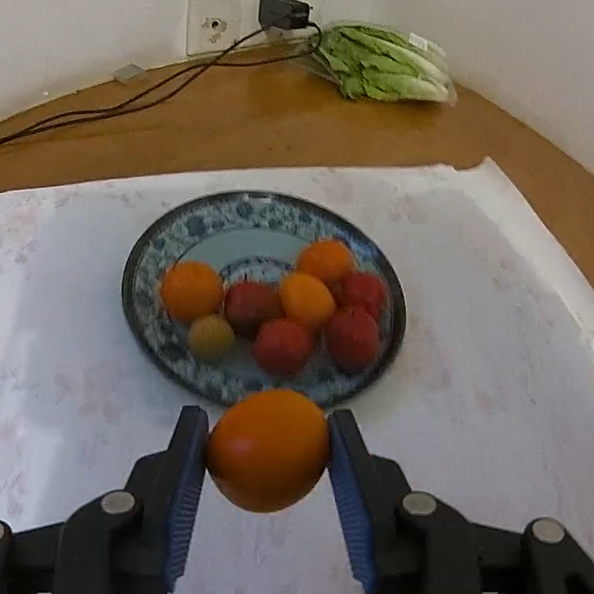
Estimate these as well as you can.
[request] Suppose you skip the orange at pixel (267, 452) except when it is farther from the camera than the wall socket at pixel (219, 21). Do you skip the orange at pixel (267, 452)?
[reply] yes
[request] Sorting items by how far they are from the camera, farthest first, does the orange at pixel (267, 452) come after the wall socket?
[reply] yes
